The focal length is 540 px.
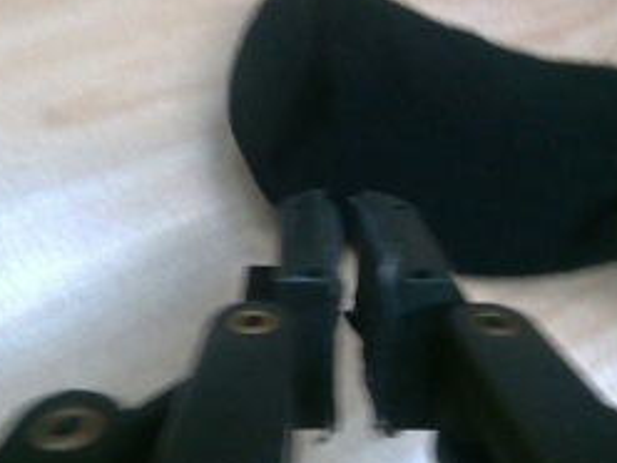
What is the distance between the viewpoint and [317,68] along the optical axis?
0.146 meters

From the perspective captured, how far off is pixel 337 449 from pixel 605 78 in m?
0.141

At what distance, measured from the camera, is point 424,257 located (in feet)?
0.267

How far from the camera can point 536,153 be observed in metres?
0.149

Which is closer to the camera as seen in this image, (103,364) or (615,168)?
(103,364)

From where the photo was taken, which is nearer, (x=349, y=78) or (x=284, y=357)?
(x=284, y=357)

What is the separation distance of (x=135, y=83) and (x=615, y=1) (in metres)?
0.173

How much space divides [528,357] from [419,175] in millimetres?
80

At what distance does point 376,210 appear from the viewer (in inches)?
3.71

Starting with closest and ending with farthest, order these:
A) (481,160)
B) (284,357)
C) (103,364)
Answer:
(284,357) → (103,364) → (481,160)

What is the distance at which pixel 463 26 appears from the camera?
0.179 metres

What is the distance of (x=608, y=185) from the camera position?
155mm

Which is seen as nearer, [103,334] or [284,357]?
[284,357]

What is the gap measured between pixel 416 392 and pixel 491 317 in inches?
0.64

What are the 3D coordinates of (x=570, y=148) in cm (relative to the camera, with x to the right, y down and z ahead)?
(7.4, -2.4, 15.4)

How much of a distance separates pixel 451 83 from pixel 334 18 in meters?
0.038

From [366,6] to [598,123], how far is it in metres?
0.078

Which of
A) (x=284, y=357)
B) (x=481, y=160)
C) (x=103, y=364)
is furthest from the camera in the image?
(x=481, y=160)

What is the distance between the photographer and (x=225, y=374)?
6.3 centimetres

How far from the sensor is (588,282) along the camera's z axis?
154 mm

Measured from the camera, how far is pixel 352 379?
0.119 metres

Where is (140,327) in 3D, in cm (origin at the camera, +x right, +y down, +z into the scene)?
(-4.0, 2.3, 12.8)

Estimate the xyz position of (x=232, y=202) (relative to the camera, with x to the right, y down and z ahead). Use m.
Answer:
(-0.020, -0.008, 0.142)
